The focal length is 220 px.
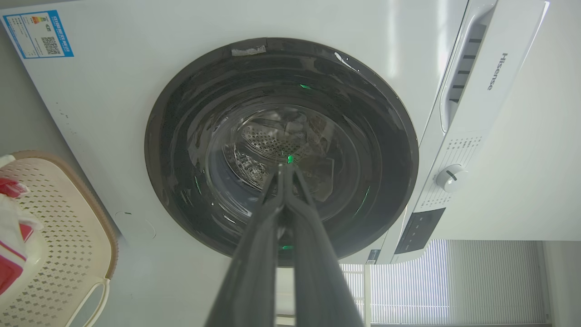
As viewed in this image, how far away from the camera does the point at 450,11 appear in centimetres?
29.3

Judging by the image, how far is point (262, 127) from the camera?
44.6 cm

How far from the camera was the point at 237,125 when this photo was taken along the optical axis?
427 millimetres

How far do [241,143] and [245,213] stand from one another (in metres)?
0.167

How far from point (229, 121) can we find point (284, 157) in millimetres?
141

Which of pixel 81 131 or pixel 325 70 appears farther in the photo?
pixel 81 131

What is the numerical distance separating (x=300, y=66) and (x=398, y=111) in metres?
0.168

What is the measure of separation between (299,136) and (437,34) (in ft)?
0.909

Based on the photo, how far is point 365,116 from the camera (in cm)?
35.9

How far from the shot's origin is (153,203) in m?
0.517

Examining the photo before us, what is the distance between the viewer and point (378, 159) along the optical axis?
39.8 cm

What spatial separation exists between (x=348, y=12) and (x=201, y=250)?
0.615m

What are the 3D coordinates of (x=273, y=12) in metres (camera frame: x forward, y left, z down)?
(0.317, 0.025, -0.206)

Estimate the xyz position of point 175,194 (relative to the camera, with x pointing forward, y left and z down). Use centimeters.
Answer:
(44.3, 23.0, 7.7)

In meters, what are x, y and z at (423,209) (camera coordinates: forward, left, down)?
(0.510, -0.307, 0.123)

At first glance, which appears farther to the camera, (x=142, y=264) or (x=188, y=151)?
(x=142, y=264)

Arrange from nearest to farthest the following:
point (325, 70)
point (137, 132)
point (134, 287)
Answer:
point (325, 70), point (137, 132), point (134, 287)

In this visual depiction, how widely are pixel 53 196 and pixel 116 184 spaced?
0.469 ft

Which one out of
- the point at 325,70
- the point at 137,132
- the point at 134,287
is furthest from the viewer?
the point at 134,287

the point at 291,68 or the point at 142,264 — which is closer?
the point at 291,68

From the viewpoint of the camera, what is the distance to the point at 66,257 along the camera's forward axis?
41.9 centimetres

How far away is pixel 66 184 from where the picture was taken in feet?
1.122

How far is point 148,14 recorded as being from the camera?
0.333 m
